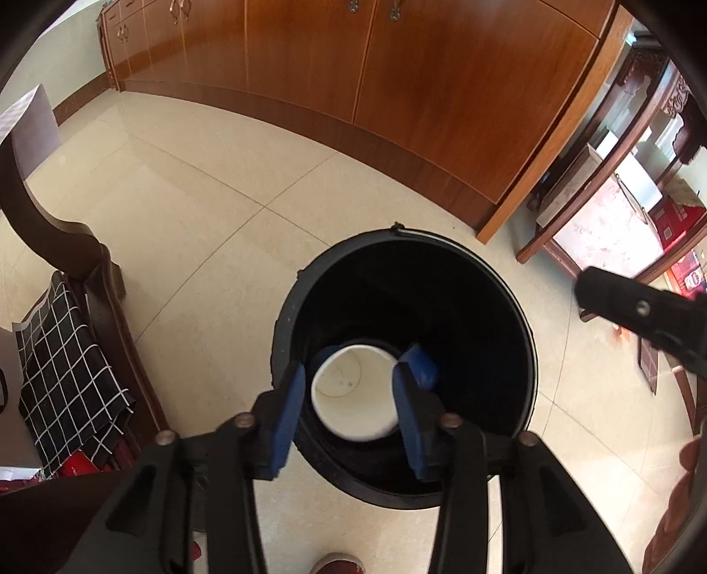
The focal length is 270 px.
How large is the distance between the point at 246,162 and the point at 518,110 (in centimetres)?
63.3

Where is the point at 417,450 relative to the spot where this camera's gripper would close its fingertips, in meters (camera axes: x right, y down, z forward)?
(0.022, 0.011, -0.059)

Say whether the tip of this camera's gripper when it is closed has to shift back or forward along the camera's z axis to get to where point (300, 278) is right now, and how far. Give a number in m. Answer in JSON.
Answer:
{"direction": "forward", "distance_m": 0.085}

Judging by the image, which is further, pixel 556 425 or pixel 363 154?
pixel 363 154

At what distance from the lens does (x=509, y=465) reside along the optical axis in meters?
0.061

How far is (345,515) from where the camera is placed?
330mm

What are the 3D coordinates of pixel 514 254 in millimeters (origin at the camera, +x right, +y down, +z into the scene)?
(433, -119, 585)

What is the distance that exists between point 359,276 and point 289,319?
3.88 inches

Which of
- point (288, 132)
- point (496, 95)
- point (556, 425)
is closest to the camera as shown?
point (496, 95)

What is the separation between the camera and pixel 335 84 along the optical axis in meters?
0.468

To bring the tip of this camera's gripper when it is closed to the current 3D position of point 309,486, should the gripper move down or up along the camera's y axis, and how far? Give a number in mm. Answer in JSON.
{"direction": "down", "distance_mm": 254}

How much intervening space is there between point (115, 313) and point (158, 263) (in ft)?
0.573

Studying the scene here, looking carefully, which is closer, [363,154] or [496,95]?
[496,95]

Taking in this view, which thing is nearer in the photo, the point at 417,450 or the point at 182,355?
the point at 417,450

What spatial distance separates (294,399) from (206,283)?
435mm

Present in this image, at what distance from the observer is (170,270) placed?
0.460 m

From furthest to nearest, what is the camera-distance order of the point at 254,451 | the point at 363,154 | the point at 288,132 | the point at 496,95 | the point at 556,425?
1. the point at 288,132
2. the point at 363,154
3. the point at 556,425
4. the point at 496,95
5. the point at 254,451

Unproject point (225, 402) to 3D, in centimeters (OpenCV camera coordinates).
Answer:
(-19.3, 16.3, 38.1)

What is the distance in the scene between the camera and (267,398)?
0.317 ft

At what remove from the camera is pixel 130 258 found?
458mm

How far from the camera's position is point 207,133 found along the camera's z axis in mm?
656

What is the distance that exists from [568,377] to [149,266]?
992 mm

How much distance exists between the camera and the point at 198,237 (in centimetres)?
49.7

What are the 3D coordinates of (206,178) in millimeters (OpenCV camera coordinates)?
(-354, -312, 571)

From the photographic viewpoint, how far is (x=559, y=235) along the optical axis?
0.475 m

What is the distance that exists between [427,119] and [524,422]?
1.760 ft

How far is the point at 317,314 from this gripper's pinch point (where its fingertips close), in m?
0.138
